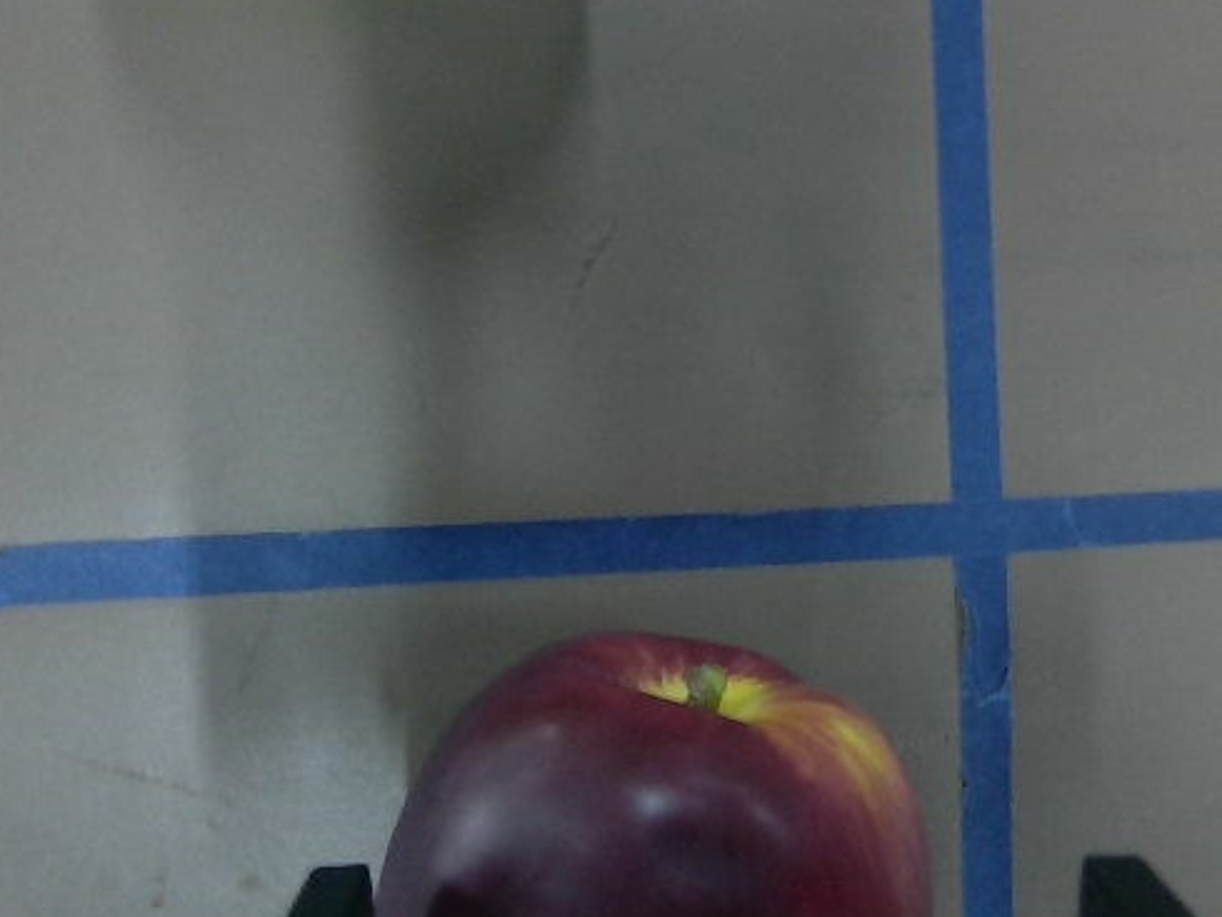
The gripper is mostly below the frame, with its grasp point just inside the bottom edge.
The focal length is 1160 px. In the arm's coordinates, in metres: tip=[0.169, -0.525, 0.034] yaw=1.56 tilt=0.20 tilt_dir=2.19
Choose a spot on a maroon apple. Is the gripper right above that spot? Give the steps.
Maroon apple: at (658, 855)
Going straight down, the gripper lands at: (718, 887)
Offset right in the image ≈ -0.012 m
Offset up in the image ≈ 0.011 m
Image right, in the arm's axes = (cos(yaw), sin(yaw)) = (cos(1.56), sin(1.56)) = (0.011, 1.000)
Image up, in the arm's axes = (-sin(yaw), cos(yaw)) = (-1.000, 0.011)
Move = offset right × image right + offset up × image up = -0.012 × (0.011, 1.000) + 0.011 × (-1.000, 0.011) = (-0.011, -0.012) m
New position = tip + move = (0.169, -0.525) + (-0.011, -0.012) = (0.158, -0.537) m
Distance to move = √((-0.011)² + (-0.012)²) = 0.016 m
Lined up (within 0.02 m)? 0.016 < 0.02, so yes
